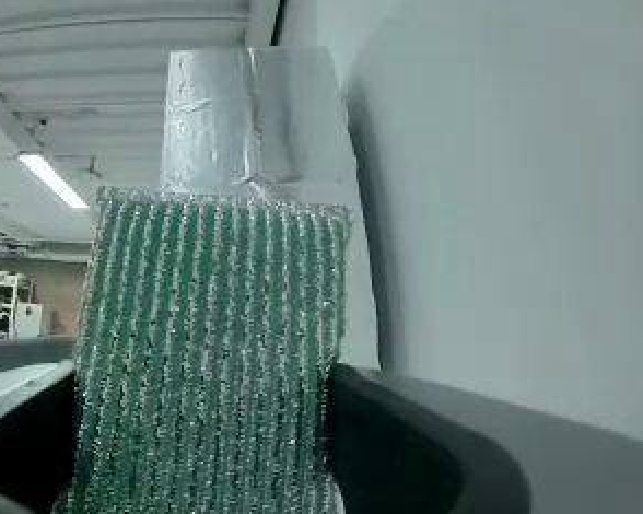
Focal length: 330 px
Where in the image do you see the green scrubber, and how far from the camera (in cm)? If something is missing from the image, reply not visible.
(206, 346), 9.5 centimeters

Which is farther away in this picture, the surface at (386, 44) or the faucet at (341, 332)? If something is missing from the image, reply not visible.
not visible

which is deeper the surface at (27, 62) or the surface at (396, 272)
The surface at (27, 62) sits farther back.

